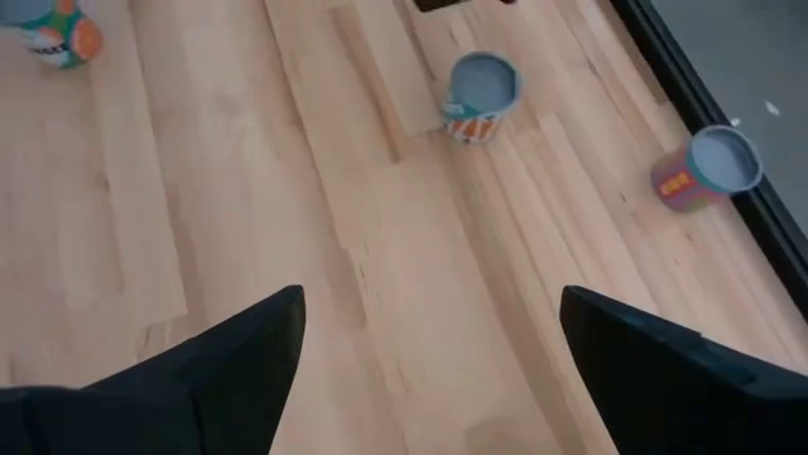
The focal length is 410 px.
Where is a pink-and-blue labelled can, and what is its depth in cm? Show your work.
Pixel: (711, 169)
Endpoints: (690, 141), (719, 199)
Apparent size = √((719 − 690)² + (199 − 141)²) = 65 px
Real size ≈ 5.7 cm
Depth = focal length × real size ÷ apparent size = 410 × 5.7 ÷ 65 = 36.0 cm
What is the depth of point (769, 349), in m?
0.374
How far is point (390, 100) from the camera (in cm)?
41.9
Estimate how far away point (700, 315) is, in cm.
37.8
